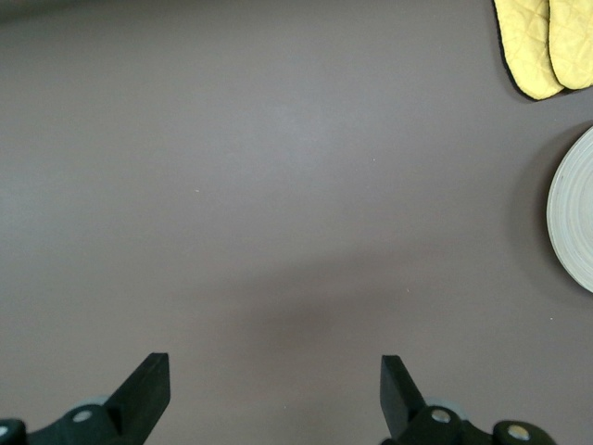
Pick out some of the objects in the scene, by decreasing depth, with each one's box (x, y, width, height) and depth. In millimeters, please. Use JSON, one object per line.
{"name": "white round plate", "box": [547, 127, 46, 165], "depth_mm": 531}
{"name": "yellow quilted oven mitt", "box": [494, 0, 68, 99], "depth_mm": 506}

